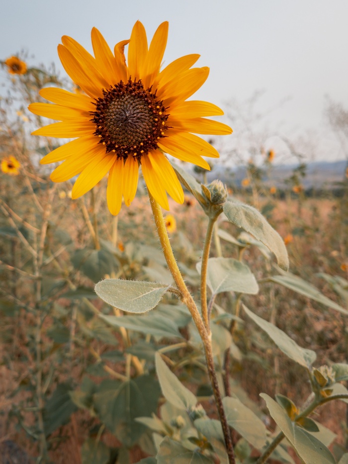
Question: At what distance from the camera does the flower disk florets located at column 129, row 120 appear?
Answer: 17.5 cm

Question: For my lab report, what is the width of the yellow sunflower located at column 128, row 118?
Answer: 8.9 cm

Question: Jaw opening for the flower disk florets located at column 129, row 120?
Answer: 3.2 cm

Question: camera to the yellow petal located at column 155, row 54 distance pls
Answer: 15.8 cm

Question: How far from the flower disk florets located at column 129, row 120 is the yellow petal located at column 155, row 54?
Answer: 3.1 cm

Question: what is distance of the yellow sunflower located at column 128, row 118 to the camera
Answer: 17.5 cm

